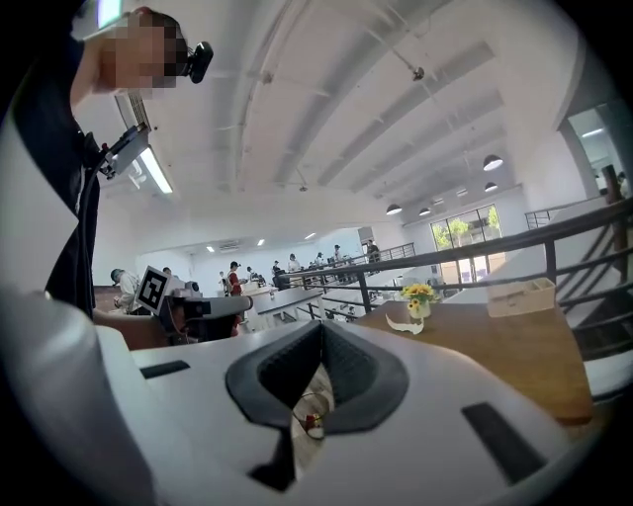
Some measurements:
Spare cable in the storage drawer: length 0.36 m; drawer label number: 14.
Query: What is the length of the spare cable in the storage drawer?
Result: 0.36 m
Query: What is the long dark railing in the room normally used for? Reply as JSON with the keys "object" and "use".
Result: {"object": "railing", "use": "keeping people from falling over an edge and giving them something to hold"}
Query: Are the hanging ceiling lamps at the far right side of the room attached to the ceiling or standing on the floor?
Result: They are hanging from the ceiling.
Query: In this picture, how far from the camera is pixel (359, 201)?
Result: Depth: 20.3 ft.
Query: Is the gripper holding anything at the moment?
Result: It doesn't appear to be holding any object.
